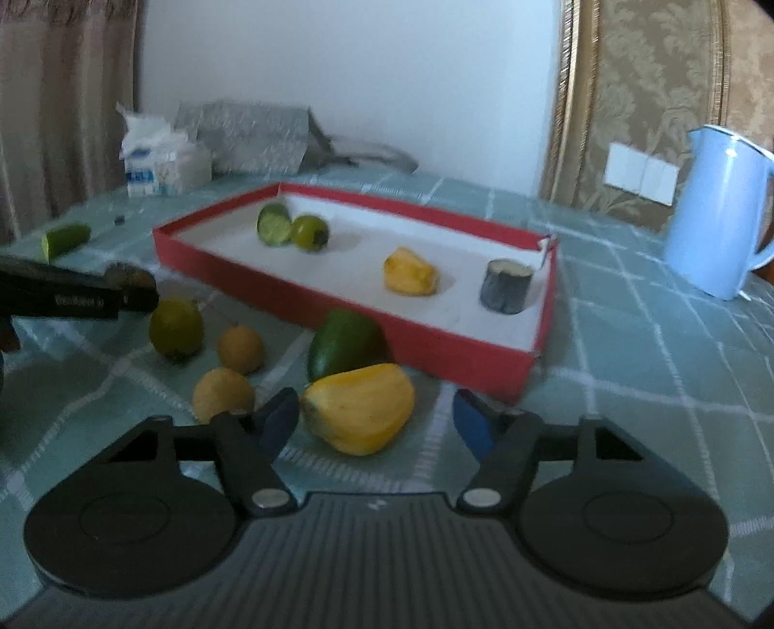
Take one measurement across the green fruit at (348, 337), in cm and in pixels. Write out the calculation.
Physical size ≈ 3.8 cm
Endpoints: (309, 349), (380, 329)
Size in pixels = √((380 - 309)² + (349 - 329)²) = 74 px
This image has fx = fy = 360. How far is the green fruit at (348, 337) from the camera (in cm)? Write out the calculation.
Distance = focal length × physical size / size in pixels = 360 × 3.8 / 74 = 18.5 cm
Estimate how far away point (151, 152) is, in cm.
45.3
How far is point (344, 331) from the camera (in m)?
0.182
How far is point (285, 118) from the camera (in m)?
0.519
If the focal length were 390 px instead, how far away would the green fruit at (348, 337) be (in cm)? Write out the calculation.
Distance = focal length × physical size / size in pixels = 390 × 3.8 / 74 = 20.0 cm
